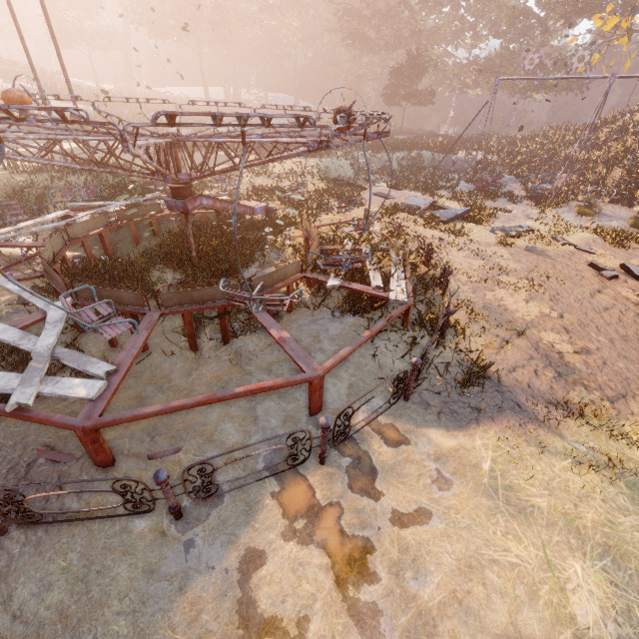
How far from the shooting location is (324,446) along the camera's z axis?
4457mm

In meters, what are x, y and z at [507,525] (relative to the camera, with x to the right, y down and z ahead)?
(2.38, 2.61, 4.05)

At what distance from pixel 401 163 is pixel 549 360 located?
2587 cm

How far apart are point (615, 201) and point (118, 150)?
33029mm

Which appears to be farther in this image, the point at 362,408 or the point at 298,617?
the point at 362,408

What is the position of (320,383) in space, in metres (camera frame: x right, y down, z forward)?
(0.02, 1.03, 5.11)

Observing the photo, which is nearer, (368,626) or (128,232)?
(368,626)

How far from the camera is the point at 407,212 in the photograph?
15461mm

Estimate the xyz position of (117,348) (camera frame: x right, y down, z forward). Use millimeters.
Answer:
(-4526, 659, 7152)

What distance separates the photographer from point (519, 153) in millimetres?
28250

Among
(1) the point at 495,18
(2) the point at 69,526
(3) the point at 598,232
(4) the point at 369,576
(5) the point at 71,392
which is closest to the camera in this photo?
(4) the point at 369,576

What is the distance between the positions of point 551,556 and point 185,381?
6237mm

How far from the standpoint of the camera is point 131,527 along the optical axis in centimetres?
395

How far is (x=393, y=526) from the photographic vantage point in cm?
408

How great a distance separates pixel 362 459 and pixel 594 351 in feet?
19.1

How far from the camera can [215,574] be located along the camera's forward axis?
3596 mm

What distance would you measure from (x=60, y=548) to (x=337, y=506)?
3.31 m

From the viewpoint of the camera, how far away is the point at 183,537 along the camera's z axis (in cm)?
388

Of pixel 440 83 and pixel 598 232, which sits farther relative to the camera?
pixel 440 83

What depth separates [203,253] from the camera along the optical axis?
31.4ft

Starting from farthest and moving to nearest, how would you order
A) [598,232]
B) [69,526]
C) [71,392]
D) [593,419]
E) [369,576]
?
[598,232] → [593,419] → [71,392] → [69,526] → [369,576]

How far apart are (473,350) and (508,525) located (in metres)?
3.21

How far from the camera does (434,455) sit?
16.1ft
